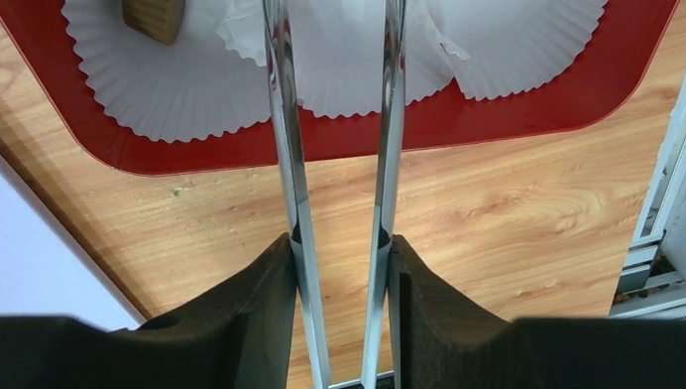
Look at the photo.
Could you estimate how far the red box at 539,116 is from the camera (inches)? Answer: 6.0 inches
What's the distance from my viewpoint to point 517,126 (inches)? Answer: 5.9 inches
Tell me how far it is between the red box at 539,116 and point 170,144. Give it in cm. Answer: 13.5 centimetres
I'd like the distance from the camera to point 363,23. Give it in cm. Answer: 16.9 centimetres
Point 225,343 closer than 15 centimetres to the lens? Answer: Yep
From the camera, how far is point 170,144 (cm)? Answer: 15.6 centimetres
